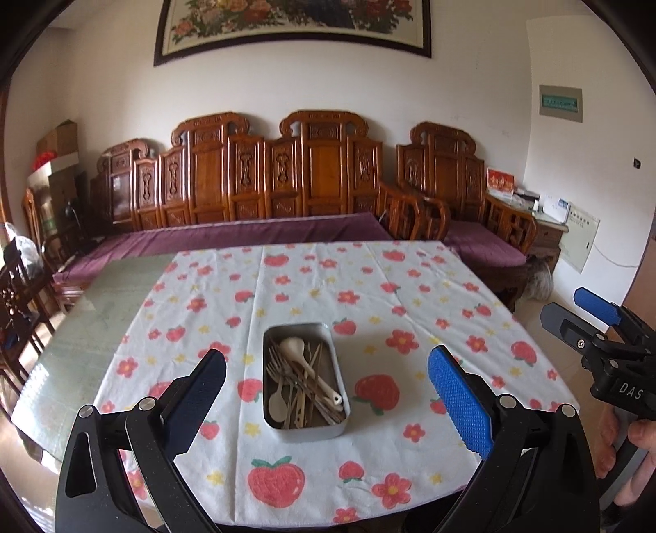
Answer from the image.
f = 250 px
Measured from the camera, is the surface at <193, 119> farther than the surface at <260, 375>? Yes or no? yes
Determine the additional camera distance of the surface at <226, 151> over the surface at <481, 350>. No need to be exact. 0.80 m
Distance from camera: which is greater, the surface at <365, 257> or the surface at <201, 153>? the surface at <201, 153>
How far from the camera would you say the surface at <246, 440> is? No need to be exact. 0.31 m
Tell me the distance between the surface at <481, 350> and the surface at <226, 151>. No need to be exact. 1.54 m
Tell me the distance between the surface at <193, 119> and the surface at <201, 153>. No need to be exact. 0.24 m
